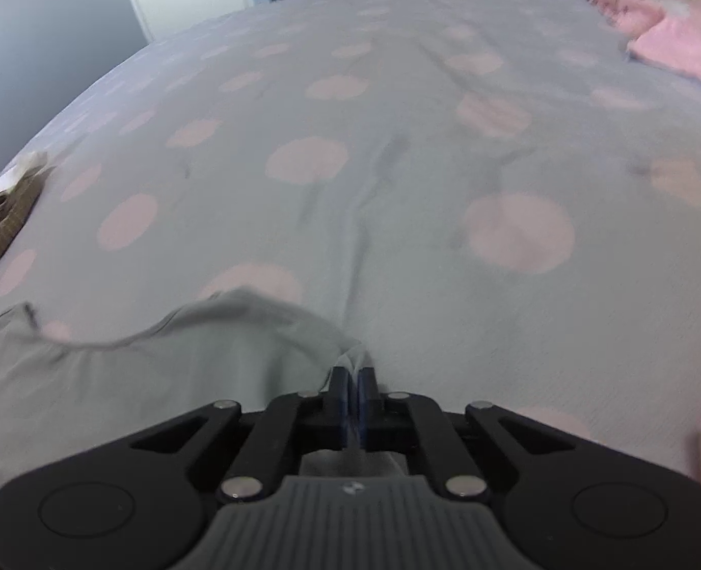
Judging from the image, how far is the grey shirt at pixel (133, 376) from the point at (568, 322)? Roughly 24.9 cm
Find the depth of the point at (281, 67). Roughly 48.5 cm
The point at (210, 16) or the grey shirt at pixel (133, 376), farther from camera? The point at (210, 16)
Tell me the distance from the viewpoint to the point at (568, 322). Roughly 17.3 cm
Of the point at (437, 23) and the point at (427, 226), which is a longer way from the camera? The point at (437, 23)
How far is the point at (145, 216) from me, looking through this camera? Roughly 30.6 cm
